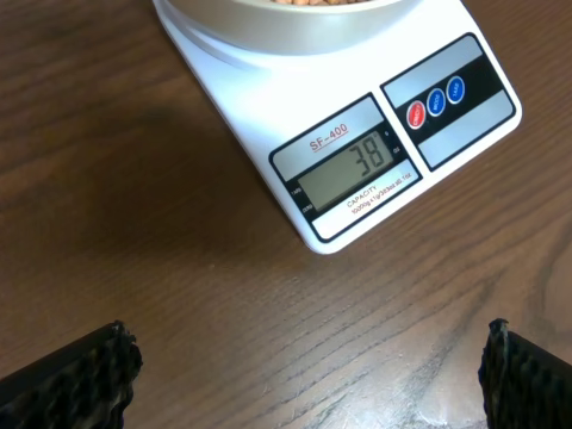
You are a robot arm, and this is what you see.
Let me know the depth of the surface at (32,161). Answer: 8.2 in
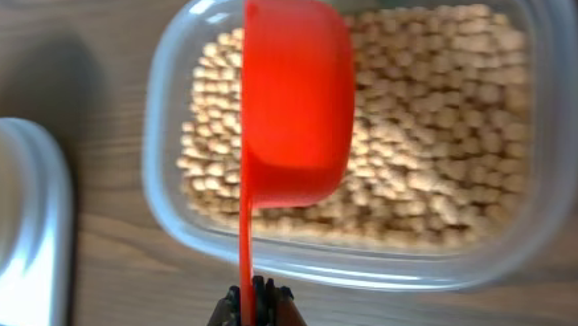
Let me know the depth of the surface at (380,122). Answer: 7.0 in
